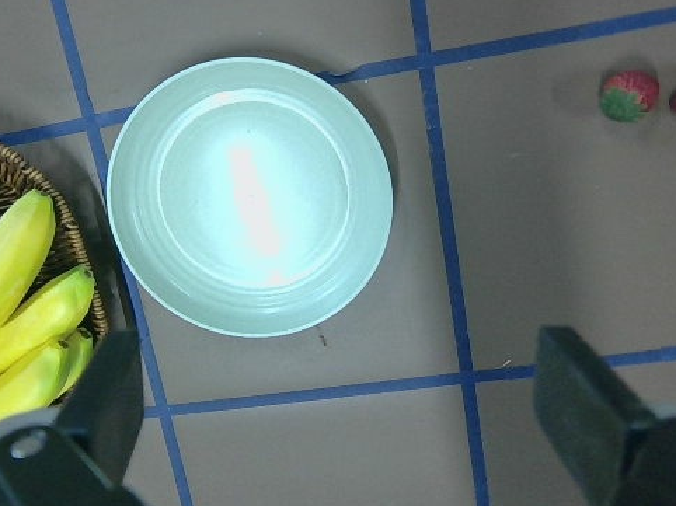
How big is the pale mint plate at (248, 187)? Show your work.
Actual size ≈ 19.6 cm
Edge pixels: (107, 196), (391, 196)
Size in pixels = 391 - 107 = 284 px
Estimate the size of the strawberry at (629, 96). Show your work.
Actual size ≈ 3.1 cm
Edge pixels: (629, 70), (629, 121)
Size in pixels = 121 - 70 = 51 px
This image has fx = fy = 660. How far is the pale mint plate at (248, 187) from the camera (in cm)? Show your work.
Distance = focal length × actual size / size in pixels = 660 × 19.6 / 284 = 45.5 cm
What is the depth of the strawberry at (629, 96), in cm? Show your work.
Distance = focal length × actual size / size in pixels = 660 × 3.1 / 51 = 40.1 cm
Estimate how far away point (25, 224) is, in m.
0.42
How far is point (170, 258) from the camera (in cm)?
47.5
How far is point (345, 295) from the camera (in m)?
0.46
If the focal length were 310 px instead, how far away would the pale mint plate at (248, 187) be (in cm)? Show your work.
Distance = focal length × actual size / size in pixels = 310 × 19.6 / 284 = 21.4 cm
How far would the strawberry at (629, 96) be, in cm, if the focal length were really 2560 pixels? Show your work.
Distance = focal length × actual size / size in pixels = 2560 × 3.1 / 51 = 155.6 cm
